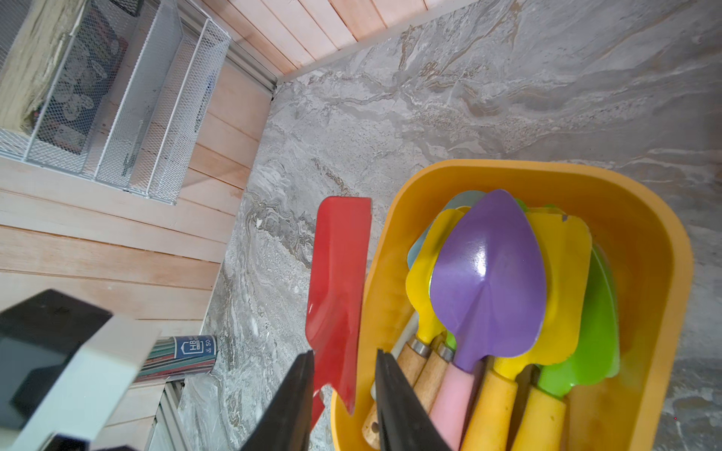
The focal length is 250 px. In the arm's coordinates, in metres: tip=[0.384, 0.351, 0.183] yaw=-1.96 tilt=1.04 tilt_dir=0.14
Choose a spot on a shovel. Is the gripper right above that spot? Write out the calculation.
Shovel: pixel (562, 233)
Spot straight below the gripper: (457, 350)
Error right in the image ≈ 0.073 m
Error up in the image ≈ 0.061 m
Image right, in the arm's axes = (cos(yaw), sin(yaw)) = (cos(-1.96), sin(-1.96)) = (-0.379, -0.925)
Image up, in the arm's axes = (-sin(yaw), cos(yaw)) = (0.925, -0.379)
Move = error right × image right + error up × image up = 0.073 × (-0.379, -0.925) + 0.061 × (0.925, -0.379) = (0.029, -0.091) m
New position = tip + move = (0.384, 0.351) + (0.029, -0.091) = (0.413, 0.260) m
Length of the move = √(0.029² + (-0.091)²) = 0.096 m
Lined up (within 0.02 m)? 0.096 ≥ 0.02, so no
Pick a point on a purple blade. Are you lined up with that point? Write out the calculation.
Purple blade: pixel (487, 292)
Spot straight below the gripper: (457, 350)
Error right in the image ≈ 0.028 m
Error up in the image ≈ 0.035 m
Image right, in the arm's axes = (cos(yaw), sin(yaw)) = (cos(-1.96), sin(-1.96)) = (-0.379, -0.925)
Image up, in the arm's axes = (-sin(yaw), cos(yaw)) = (0.925, -0.379)
Move = error right × image right + error up × image up = 0.028 × (-0.379, -0.925) + 0.035 × (0.925, -0.379) = (0.022, -0.039) m
New position = tip + move = (0.384, 0.351) + (0.022, -0.039) = (0.406, 0.312) m
Length of the move = √(0.022² + (-0.039)²) = 0.045 m
Lined up (within 0.02 m)? 0.045 ≥ 0.02, so no
